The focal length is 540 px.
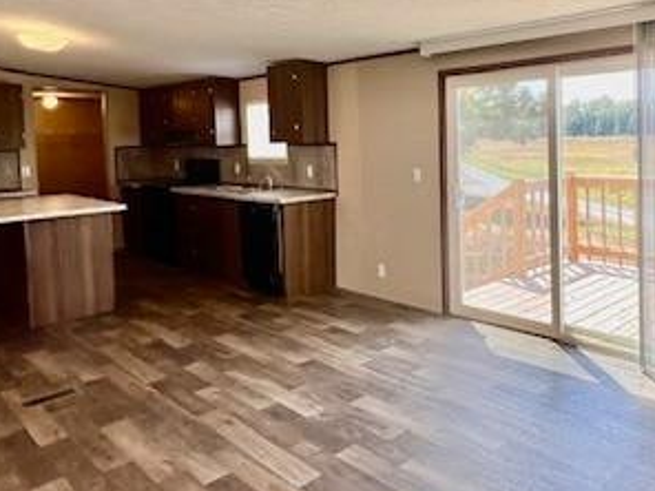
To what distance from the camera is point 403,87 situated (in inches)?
173

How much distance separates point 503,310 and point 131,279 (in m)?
3.98

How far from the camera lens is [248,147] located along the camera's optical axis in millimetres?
6512

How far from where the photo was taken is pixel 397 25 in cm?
351

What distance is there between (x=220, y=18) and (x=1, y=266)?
117 inches

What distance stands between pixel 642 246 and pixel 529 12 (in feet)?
5.10

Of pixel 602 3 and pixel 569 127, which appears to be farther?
pixel 569 127

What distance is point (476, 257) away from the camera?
4.33m

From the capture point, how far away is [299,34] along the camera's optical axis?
13.0 ft

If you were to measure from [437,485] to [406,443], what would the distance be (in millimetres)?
339

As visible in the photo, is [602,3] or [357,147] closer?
[602,3]

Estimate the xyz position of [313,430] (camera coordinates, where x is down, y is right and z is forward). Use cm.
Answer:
(87, -3, 290)

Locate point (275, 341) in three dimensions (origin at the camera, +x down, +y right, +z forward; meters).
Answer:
(0.64, -0.31, 4.16)

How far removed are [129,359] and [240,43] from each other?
2.50m

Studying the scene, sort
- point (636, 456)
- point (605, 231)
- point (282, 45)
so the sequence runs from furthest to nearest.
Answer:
point (282, 45)
point (605, 231)
point (636, 456)

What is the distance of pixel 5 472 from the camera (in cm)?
279

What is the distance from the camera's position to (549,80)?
3428 millimetres

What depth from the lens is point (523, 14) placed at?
305 cm

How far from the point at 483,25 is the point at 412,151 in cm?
130

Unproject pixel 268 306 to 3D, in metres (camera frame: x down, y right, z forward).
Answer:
(0.47, -0.44, 5.03)

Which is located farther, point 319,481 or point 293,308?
point 293,308

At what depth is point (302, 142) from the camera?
5.22 m

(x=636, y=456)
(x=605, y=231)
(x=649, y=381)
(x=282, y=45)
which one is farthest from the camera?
(x=282, y=45)
